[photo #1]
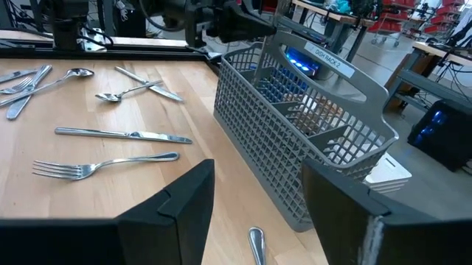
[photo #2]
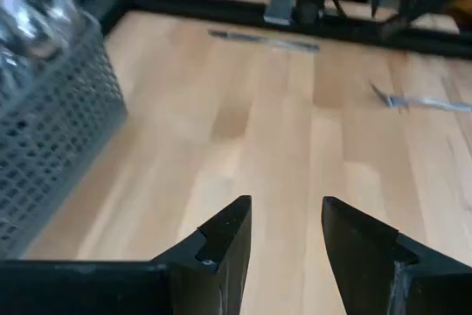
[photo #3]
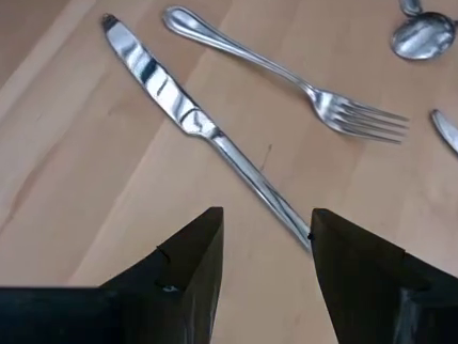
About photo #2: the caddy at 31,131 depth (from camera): 0.26m
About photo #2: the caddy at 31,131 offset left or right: left: 0.21m
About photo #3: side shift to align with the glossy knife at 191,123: left: 0.03m
